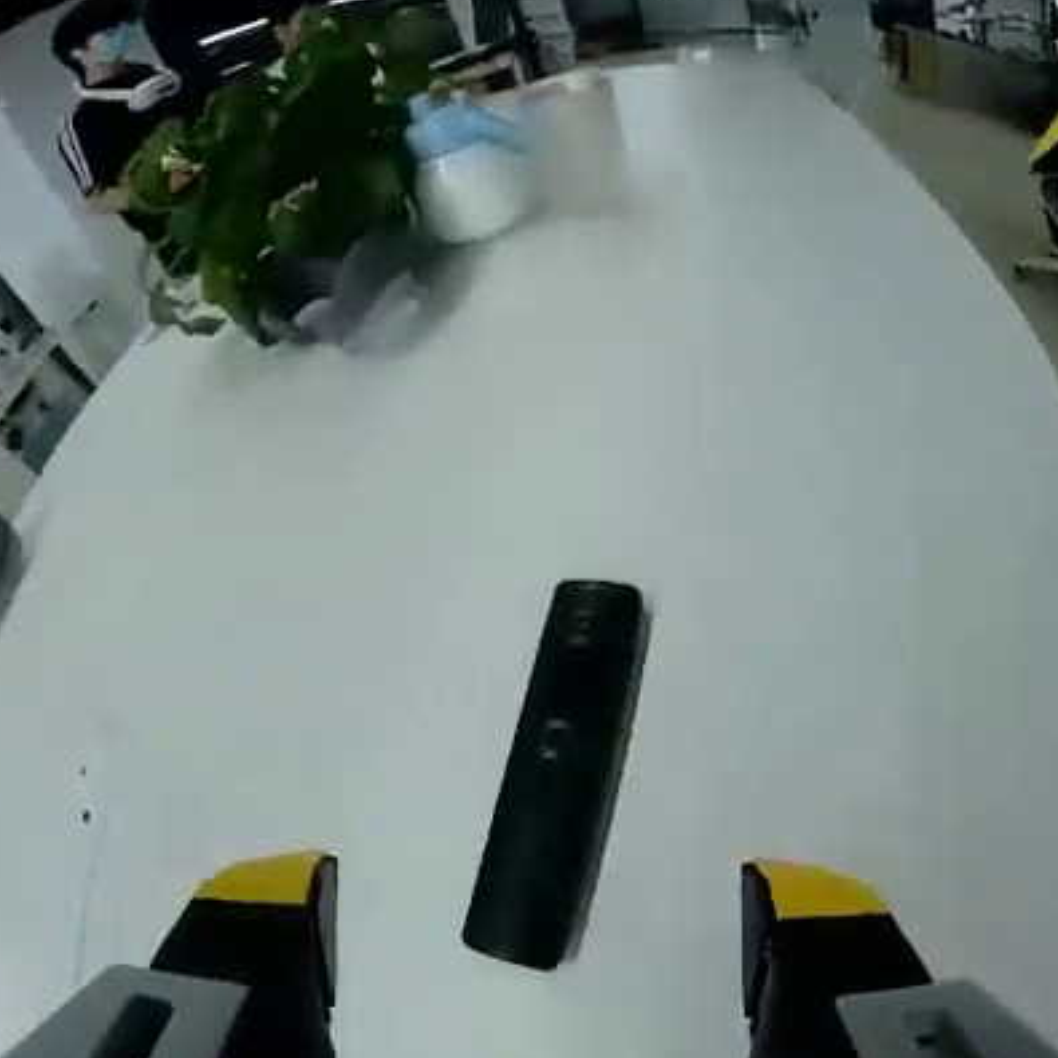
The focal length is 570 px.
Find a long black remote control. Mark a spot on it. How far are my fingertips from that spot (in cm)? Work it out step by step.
Where the fingertips would meet: at (530, 793), depth ≈ 12.4 cm
Long black remote control: at (547, 837), depth ≈ 18.1 cm
Ahead = object depth - fingertip depth = 18.1 - 12.4 = 5.7 cm
Right of the fingertips ≈ 0.5 cm
Down from the fingertips ≈ 4.0 cm
Straight-line distance = √(ahead² + right² + down²) = √(5.7² + 0.5² + 4.0²) = 7.0 cm
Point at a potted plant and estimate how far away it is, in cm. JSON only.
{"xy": [290, 167], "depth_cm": 32.8}
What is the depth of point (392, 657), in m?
0.249
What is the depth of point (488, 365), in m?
0.338
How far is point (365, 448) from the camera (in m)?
0.332
